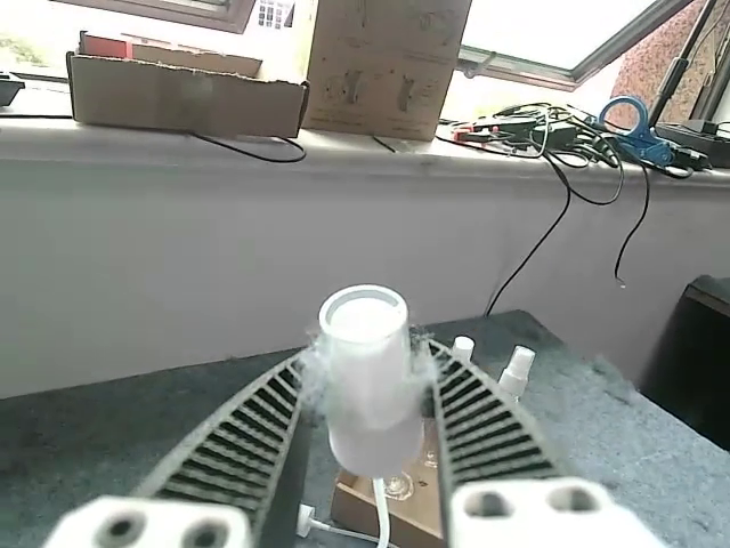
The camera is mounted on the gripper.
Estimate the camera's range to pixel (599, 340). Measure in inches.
Maybe 41.4 inches.
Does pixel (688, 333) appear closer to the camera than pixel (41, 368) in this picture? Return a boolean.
false
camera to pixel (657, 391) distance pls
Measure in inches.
It's about 49.2 inches away.
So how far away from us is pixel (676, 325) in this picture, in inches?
It's about 46.7 inches away.
